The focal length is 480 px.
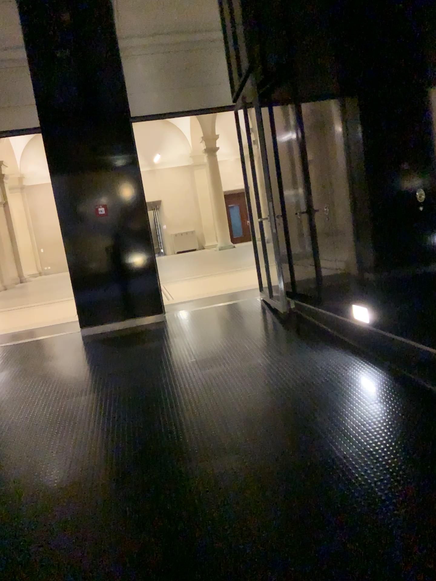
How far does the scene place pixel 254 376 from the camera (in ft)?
12.1

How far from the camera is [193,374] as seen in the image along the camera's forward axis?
3.91 m

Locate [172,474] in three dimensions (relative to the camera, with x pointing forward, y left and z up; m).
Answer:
(2.59, 0.24, -1.02)

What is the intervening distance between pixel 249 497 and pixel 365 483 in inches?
21.6

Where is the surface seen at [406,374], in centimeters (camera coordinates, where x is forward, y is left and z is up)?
(348, -136, -65)

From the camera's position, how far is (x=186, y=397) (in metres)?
3.54

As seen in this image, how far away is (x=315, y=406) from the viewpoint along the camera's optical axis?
312 cm

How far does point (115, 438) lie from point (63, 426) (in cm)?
45

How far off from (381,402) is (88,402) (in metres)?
2.12

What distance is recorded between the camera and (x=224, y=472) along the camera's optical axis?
256cm

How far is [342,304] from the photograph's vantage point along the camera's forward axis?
13.4 feet

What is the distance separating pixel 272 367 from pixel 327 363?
1.40 ft

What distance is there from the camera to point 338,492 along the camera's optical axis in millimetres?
2236

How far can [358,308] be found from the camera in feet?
13.0

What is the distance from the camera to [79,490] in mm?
2588

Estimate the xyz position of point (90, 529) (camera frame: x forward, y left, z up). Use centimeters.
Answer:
(225, 59, -114)
